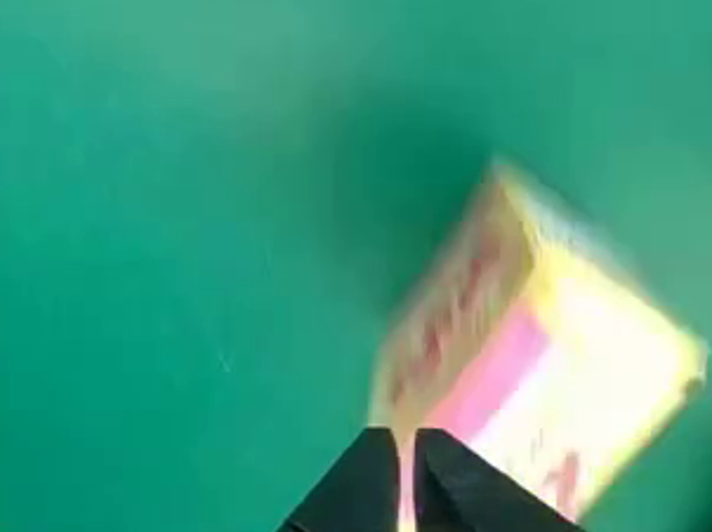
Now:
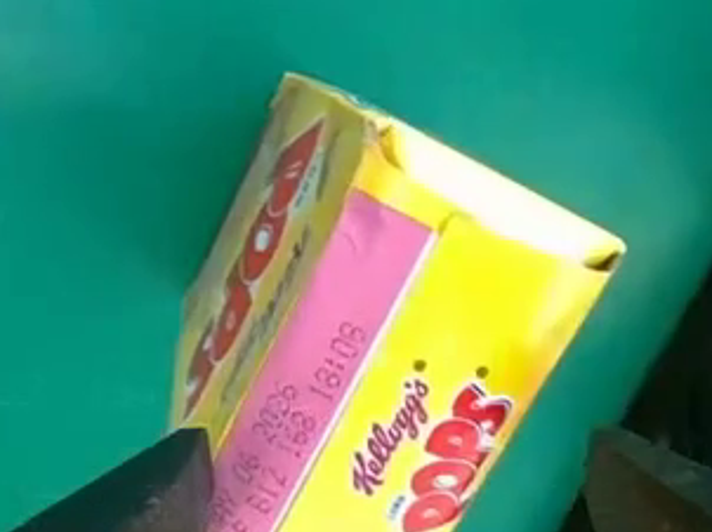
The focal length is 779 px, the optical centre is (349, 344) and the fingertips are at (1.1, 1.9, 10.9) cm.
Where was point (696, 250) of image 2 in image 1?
out of view
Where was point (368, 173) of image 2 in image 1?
[528, 292]
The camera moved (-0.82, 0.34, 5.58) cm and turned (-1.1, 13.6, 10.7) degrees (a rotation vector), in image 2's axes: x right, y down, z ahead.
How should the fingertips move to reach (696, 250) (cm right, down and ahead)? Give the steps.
Same point in image 1: out of view, so can't triangulate
Estimated depth ≈ 23.3 cm
Right of the camera = (x - centre x) × depth / focal length = (696 - 349) × 23.3 / 779 = 10.4 cm
Down from the camera = (y - centre y) × depth / focal length = (250 - 344) × 23.3 / 779 = -2.8 cm
Offset = (right, down, depth) - fingertips = (10.4, -2.8, 23.3) - (1.1, 1.9, 10.9) = (9.3, -4.7, 12.4) cm
Between the fingers? no
